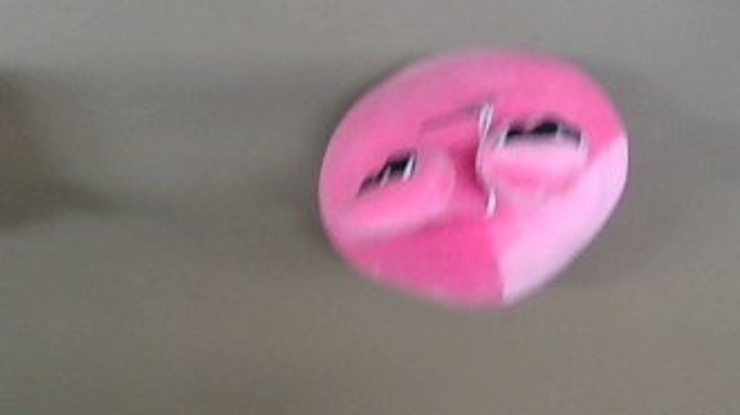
Prompt: Width of the pink toy near (474, 171) please.
Response: 6.7 inches.

Prompt: What's the depth of the pink toy near (474, 171) in this frame?
Response: 17.5 inches.

